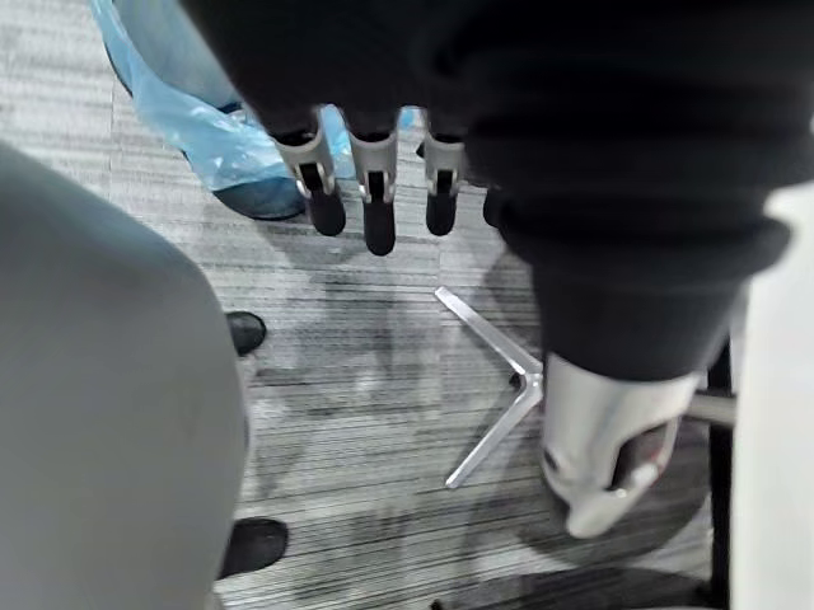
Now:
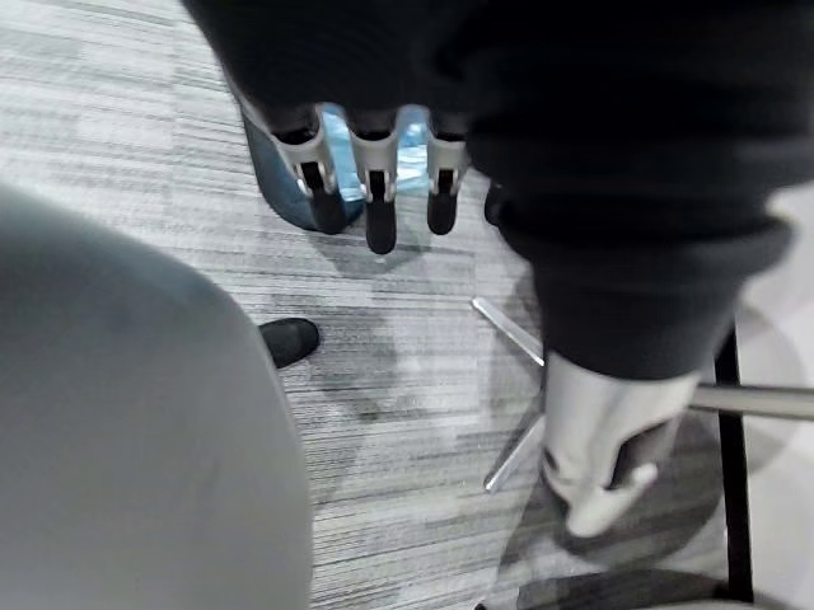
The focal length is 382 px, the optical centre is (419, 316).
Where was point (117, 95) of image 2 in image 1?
[54, 84]
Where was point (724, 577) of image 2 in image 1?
[705, 577]
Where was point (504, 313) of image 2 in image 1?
[470, 305]
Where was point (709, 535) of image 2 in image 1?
[690, 535]
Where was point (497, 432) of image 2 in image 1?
[460, 428]
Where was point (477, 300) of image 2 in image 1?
[440, 291]
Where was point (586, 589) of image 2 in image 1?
[552, 586]
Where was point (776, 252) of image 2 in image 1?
on the gripper
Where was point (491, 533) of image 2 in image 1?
[450, 529]
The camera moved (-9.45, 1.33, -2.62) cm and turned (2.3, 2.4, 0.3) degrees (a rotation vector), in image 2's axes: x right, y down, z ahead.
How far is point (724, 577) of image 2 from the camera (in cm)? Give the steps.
Match in image 1: (705, 577)
Lens distortion: small
With the camera's turn undone = (705, 577) rotated by (-2.3, -2.4, -0.3) degrees = (690, 590)
Parallax in x = 690 − 724 = -34 px
Pixels from centre = 690 − 419 = 271 px
Depth = (focal length × move right − pixels from centre × move ahead) / parallax = (382 × (-9.45) − 271 × (-2.62)) / (-34) = (-3609.9 − (-710.02)) / (-34) = -2899.88 / (-34) = 85.3 cm
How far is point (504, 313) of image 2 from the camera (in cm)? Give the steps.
Match in image 1: (470, 305)
Lens distortion: small
With the camera's turn undone = (470, 305) rotated by (-2.3, -2.4, -0.3) degrees = (454, 320)
Parallax in x = 454 − 504 = -50 px
Pixels from centre = 454 − 419 = 35 px
Depth = (focal length × move right − pixels from centre × move ahead) / parallax = (382 × (-9.45) − 35 × (-2.62)) / (-50) = (-3609.9 − (-91.7)) / (-50) = -3518.2 / (-50) = 70.4 cm
